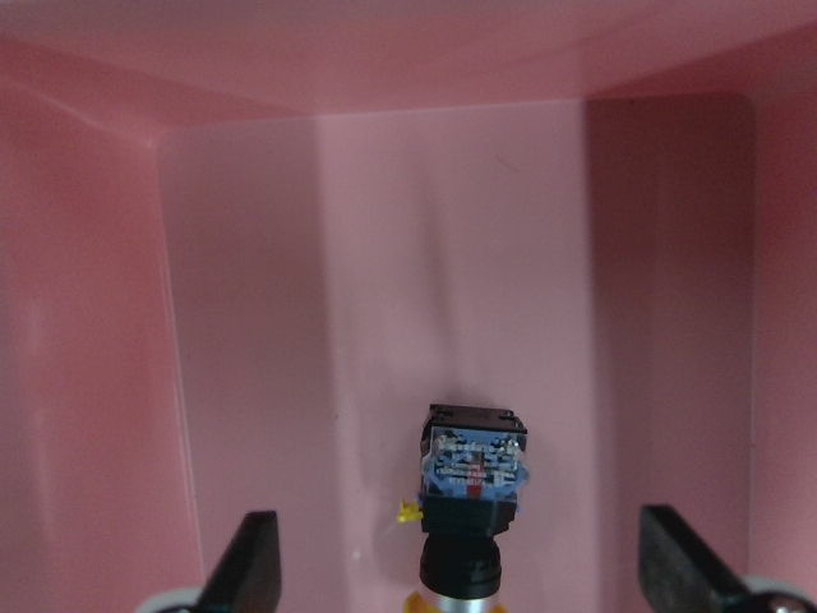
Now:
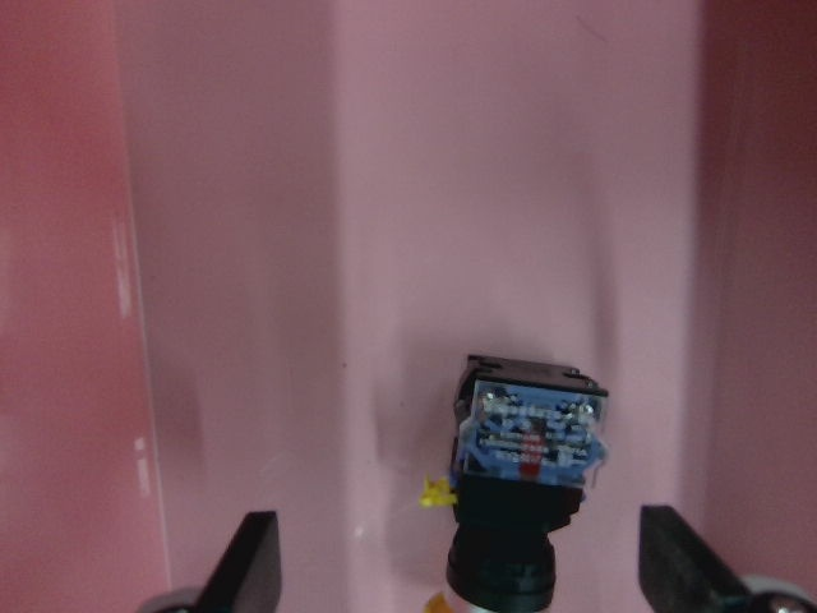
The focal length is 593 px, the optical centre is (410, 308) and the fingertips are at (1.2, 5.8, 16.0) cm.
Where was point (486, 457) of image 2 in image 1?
[442, 482]
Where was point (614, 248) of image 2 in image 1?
[534, 320]
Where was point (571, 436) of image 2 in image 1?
[502, 464]
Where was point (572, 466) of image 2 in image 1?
[505, 486]
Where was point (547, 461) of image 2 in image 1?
[486, 483]
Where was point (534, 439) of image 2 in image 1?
[475, 468]
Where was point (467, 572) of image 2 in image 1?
[434, 570]
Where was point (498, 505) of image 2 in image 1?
[453, 517]
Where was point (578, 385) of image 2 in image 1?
[508, 425]
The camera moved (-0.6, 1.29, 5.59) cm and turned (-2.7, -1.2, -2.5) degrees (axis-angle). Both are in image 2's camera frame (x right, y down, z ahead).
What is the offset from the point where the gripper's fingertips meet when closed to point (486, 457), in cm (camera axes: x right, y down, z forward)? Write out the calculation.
Match in image 1: (442, 482)
Lens distortion: small
Corrected for the turn = (442, 482) rotated by (2.7, 1.2, 2.5) degrees = (447, 454)
Parallax in x = 447 - 486 = -39 px
Pixels from centre = 447 - 410 = 37 px
Depth = (focal length * move right - pixels from centre * move ahead) / parallax = (593 * (-0.6) - 37 * 5.59) / (-39) = (-355.8 - 206.83) / (-39) = -562.63 / (-39) = 14.4 cm
Right of the camera = (x - centre x) * depth / focal length = (486 - 410) * 14.4 / 593 = 1.8 cm
Down from the camera = (y - centre y) * depth / focal length = (457 - 308) * 14.4 / 593 = 3.6 cm
Offset = (right, down, depth) - fingertips = (1.8, 3.6, 14.4) - (1.2, 5.8, 16.0) = (0.6, -2.2, -1.6) cm
Between the fingers? no
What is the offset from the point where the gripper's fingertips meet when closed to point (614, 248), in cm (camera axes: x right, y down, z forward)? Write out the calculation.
Match in image 1: (534, 320)
Lens distortion: small
Corrected for the turn = (534, 320) rotated by (2.7, 1.2, 2.5) degrees = (547, 298)
Parallax in x = 547 - 614 = -67 px
Pixels from centre = 547 - 410 = 137 px
Depth = (focal length * move right - pixels from centre * move ahead) / parallax = (593 * (-0.6) - 137 * 5.59) / (-67) = (-355.8 - 765.83) / (-67) = -1121.63 / (-67) = 16.7 cm
Right of the camera = (x - centre x) * depth / focal length = (614 - 410) * 16.7 / 593 = 5.7 cm
Down from the camera = (y - centre y) * depth / focal length = (248 - 308) * 16.7 / 593 = -1.7 cm
Offset = (right, down, depth) - fingertips = (5.7, -1.7, 16.7) - (1.2, 5.8, 16.0) = (4.5, -7.5, 0.7) cm
Between the fingers? no
